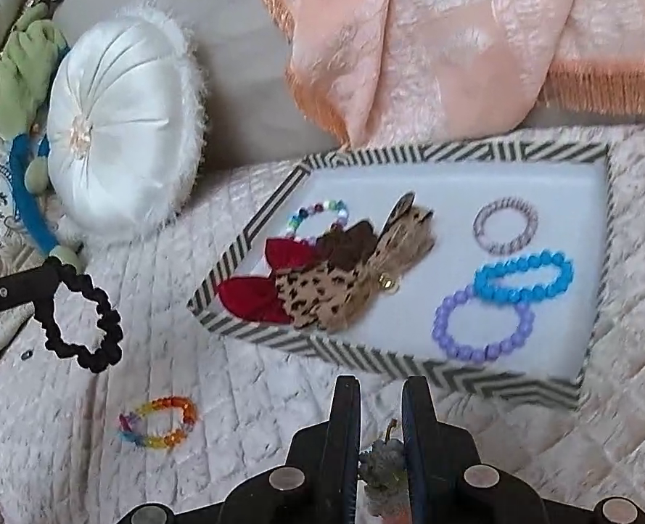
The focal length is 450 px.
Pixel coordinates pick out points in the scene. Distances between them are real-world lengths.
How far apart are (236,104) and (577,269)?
21.69 inches

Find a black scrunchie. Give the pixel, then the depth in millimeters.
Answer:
[85, 321], 560 millimeters

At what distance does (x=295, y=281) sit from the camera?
1.092 feet

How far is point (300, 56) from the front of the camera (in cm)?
48.5

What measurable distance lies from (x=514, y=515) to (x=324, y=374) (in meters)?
0.26

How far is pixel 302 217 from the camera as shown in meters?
0.48

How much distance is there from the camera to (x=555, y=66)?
365 millimetres

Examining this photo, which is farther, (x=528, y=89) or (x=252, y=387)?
(x=528, y=89)

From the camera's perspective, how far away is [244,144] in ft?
2.33

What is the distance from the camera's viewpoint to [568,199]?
333 millimetres

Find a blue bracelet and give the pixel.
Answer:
(524,278)

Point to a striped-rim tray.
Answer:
(252, 234)

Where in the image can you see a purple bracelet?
(484, 325)

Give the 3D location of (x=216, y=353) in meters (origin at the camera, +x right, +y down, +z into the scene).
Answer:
(-0.096, 0.081, 0.391)

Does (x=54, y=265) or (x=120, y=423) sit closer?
(x=54, y=265)

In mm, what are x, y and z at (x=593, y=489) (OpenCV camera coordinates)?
(137, 118, 178)

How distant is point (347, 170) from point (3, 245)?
2.106 ft

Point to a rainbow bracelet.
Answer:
[159, 423]

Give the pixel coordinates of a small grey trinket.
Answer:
(386, 477)

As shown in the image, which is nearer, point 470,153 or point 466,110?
point 470,153

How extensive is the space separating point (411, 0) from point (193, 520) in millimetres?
491

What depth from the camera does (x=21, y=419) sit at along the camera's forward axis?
467 mm

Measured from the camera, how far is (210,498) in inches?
10.86
